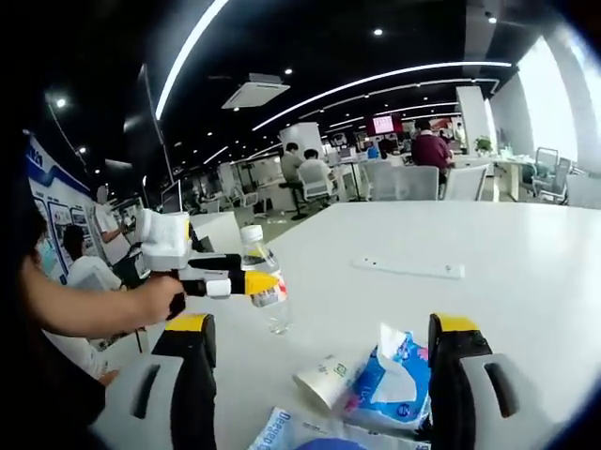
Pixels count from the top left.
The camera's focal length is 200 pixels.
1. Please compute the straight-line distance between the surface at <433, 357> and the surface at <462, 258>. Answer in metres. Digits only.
0.485
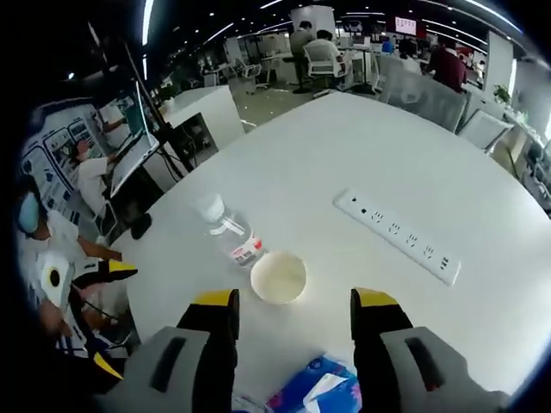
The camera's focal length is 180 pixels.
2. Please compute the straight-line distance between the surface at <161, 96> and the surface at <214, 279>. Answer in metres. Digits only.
3.545
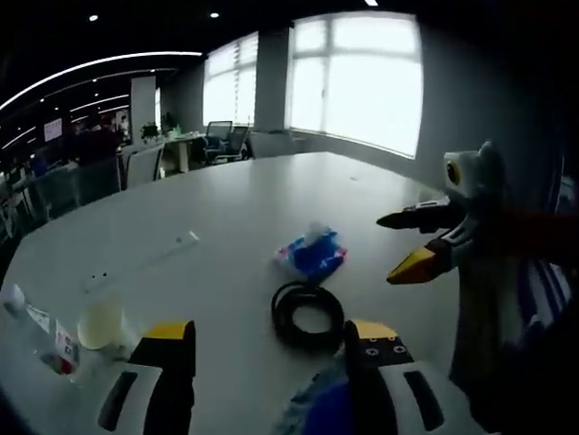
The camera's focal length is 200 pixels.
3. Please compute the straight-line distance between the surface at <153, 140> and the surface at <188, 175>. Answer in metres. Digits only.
2.888
